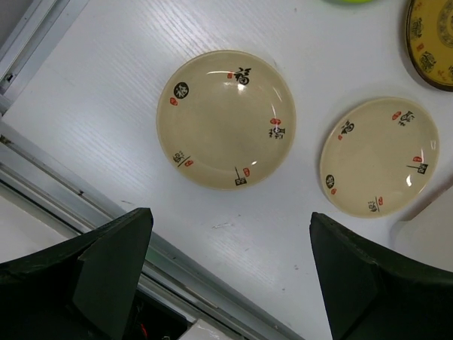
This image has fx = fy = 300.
Suppose the image is mirrored across its vertical midline. Is the patterned plate seen at [444, 28] then left or right of centre? left
Want the patterned plate seen at [444, 28] closer to the image centre? Push it from which side, left or right? right
